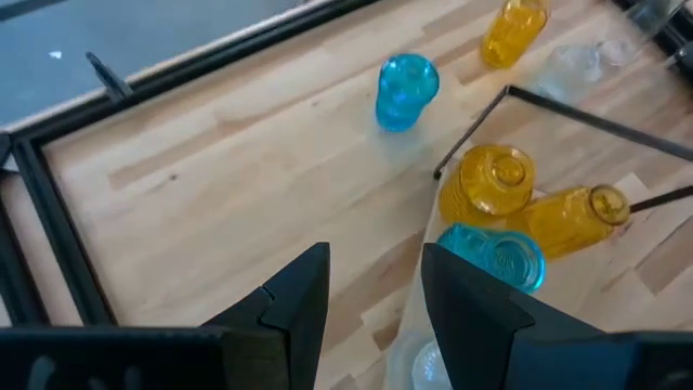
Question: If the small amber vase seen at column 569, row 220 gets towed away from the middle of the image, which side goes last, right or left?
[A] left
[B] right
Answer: A

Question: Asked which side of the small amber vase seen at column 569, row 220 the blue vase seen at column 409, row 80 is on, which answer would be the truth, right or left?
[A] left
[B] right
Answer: A

